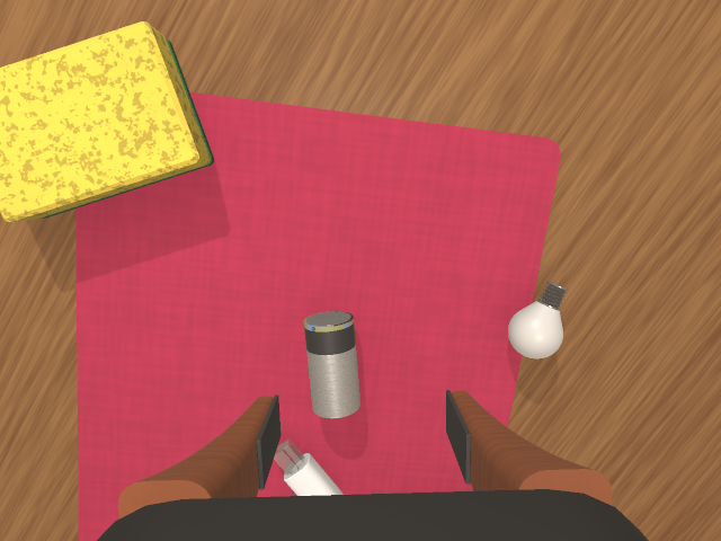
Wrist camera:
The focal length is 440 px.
**Can you tell how far the plug at (303,472) is from the camera?**
Approx. 24.2 cm

**How far does the sponge at (95,123) lie from the point of view of this shot?**
Approx. 19.1 cm

**Is it the bulb at (539,325) or the battery at (332,363) that's closer to the gripper fingers?**
The battery

**Teleop question: on the wrist feed, do I drive up or down to aim at the sponge at (95,123)?**
Up

**In this wrist-cam shot, is pixel (228,391) right of the fingers? True or false?**
False

**Which direction and how far sideways to align the fingertips with the sponge at (95,123)?**
11.7 cm left

**how far do my fingers have to go to hit pixel (73,464), each way**
16.7 cm left; 7.8 cm down; 8.7 cm forward

